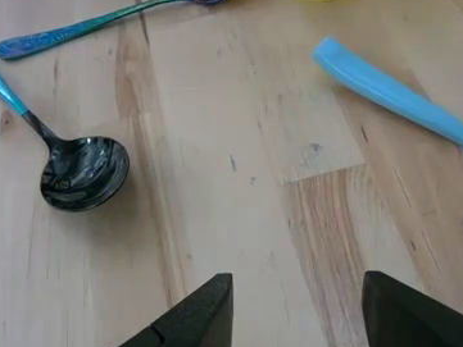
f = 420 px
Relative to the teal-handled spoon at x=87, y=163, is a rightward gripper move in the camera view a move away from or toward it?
away from
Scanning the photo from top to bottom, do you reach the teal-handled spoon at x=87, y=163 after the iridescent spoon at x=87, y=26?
yes
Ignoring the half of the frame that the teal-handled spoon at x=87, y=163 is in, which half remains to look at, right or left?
right
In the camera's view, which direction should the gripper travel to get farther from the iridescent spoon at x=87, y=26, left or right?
right
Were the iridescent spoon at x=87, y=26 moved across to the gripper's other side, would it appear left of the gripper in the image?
no
